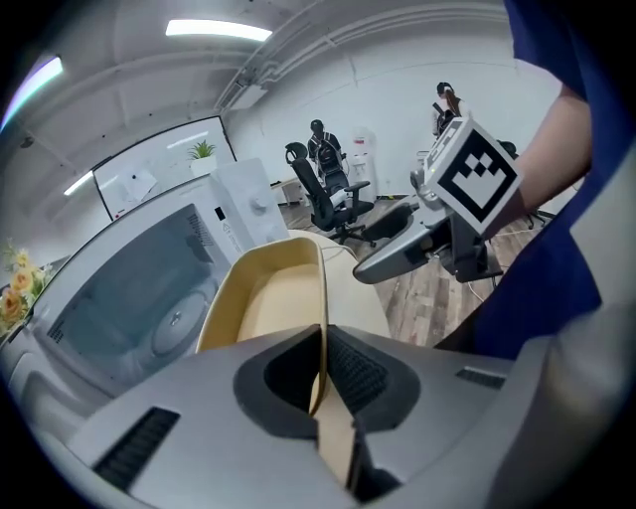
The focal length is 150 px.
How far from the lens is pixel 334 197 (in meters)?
1.426

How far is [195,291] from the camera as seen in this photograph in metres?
0.304

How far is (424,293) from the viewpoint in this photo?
939mm

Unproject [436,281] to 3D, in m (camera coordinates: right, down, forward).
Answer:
(0.903, 0.215, 0.976)

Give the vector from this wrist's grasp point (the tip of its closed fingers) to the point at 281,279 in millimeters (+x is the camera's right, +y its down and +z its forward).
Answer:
(-57, -20, 76)

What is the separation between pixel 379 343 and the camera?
0.075m

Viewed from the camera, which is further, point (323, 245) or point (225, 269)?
point (323, 245)

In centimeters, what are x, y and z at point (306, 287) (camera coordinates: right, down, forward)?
(-1.5, 3.8, 16.7)

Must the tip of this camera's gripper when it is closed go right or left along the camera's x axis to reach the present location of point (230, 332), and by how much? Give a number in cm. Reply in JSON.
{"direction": "left", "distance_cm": 10.9}

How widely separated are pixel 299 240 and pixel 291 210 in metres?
3.654

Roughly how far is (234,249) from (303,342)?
0.233m

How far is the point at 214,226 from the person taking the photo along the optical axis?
0.711 ft

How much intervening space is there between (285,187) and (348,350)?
4.047 meters

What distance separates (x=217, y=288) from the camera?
0.279m

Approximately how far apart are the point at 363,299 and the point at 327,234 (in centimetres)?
173.9

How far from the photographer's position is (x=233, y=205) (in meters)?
0.218

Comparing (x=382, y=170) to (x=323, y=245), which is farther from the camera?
(x=382, y=170)

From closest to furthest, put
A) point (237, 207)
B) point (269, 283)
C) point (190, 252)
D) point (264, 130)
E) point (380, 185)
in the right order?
point (269, 283) < point (237, 207) < point (190, 252) < point (380, 185) < point (264, 130)

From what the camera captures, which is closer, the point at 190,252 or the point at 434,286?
the point at 190,252

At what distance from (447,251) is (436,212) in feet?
0.159

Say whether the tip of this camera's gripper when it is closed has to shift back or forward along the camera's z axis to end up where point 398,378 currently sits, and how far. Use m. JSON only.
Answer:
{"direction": "back", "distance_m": 0.065}

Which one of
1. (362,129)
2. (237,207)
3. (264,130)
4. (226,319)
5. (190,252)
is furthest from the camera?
(264,130)

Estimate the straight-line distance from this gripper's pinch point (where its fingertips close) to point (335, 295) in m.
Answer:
0.159

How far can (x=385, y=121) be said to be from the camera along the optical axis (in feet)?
5.879

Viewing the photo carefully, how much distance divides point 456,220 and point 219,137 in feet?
5.715

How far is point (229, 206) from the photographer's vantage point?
0.220 meters

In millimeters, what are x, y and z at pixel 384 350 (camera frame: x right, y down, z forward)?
(33, 50, 66)
